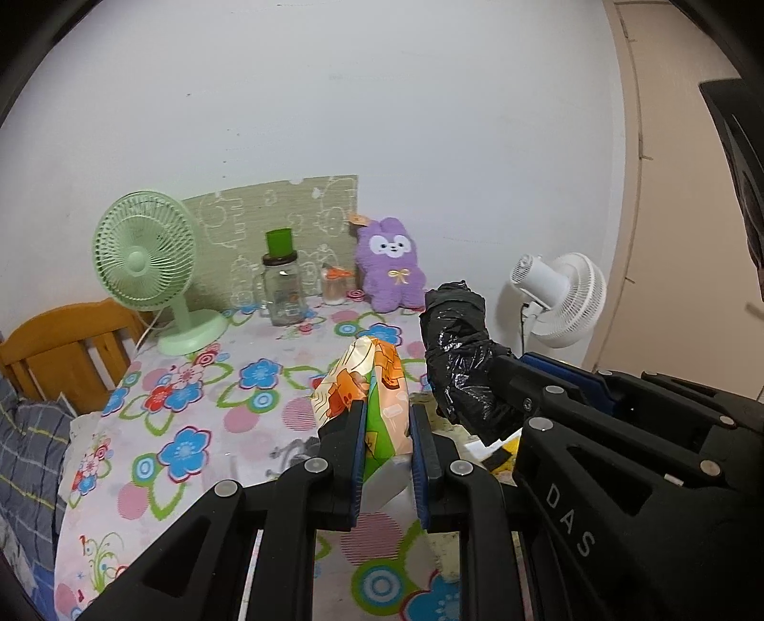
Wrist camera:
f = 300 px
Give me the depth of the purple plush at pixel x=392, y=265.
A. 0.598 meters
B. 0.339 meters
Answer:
A.
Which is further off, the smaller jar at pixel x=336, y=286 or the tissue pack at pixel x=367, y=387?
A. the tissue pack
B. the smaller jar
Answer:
B.
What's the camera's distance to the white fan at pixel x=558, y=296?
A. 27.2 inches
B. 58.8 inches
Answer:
A.
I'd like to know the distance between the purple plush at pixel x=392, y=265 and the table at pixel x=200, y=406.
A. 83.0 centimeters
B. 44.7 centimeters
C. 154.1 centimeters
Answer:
B.
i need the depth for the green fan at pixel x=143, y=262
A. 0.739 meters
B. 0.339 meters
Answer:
B.
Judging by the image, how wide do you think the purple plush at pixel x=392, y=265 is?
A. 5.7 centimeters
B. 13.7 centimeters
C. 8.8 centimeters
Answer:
B.
